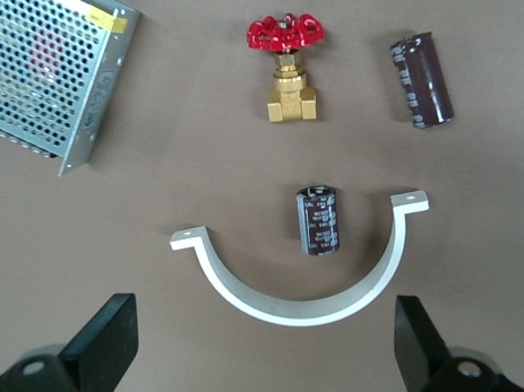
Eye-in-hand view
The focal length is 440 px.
> longest dimension the longer brown capacitor @ 423,81
A. 0.114m
B. 0.063m
B
> So how far away from us is the white curved bracket @ 300,311 in this picture?
A. 0.652m
B. 0.360m
B
> open gripper how much for the longer brown capacitor @ 423,81?
0.028m
> Check which of the red handle @ 288,35 and the small black capacitor @ 317,218 is farther from the camera.
A. the red handle
B. the small black capacitor
B
> Tell me the distance between the white curved bracket @ 300,311 and the longer brown capacitor @ 423,81.
A. 0.207m
B. 0.105m
A
> How far does the longer brown capacitor @ 423,81 lie from the point of view of this shot?
A. 0.212m
B. 0.297m
B
> The red handle @ 288,35 and the small black capacitor @ 317,218: distance?
A. 0.082m
B. 0.132m
B
